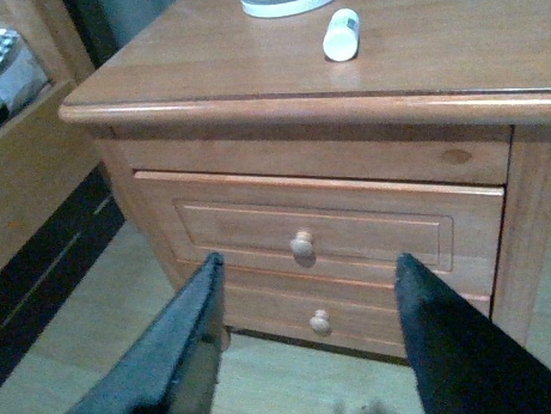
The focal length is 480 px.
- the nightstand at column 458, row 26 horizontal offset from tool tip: right 16.7cm
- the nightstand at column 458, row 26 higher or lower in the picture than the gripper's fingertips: higher
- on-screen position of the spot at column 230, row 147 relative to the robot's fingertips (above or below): above
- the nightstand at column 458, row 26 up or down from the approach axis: down
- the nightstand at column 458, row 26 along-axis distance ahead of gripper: 36.5cm
